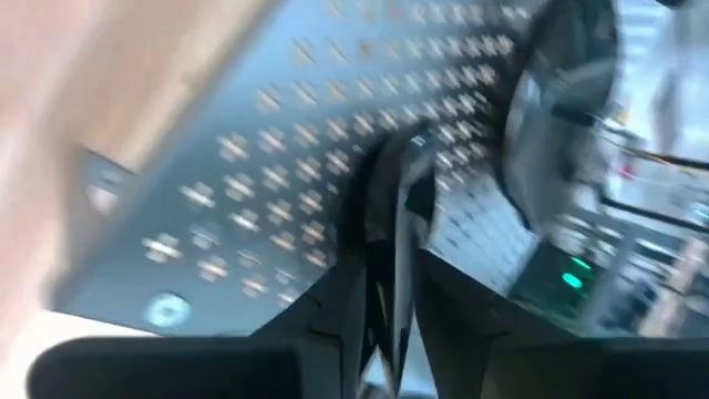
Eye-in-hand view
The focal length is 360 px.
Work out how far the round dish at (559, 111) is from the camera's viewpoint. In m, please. The round dish at (559, 111) sits about 0.160 meters away.
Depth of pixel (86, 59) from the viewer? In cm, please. The camera is 17.6 centimeters from pixel (86, 59).
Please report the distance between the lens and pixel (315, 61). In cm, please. It's about 10.4 centimeters away.
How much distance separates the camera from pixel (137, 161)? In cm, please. I'd estimate 20.2 centimeters.
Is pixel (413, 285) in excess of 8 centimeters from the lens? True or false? True.
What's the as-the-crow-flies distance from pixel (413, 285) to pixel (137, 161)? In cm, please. Around 17.8 centimeters.
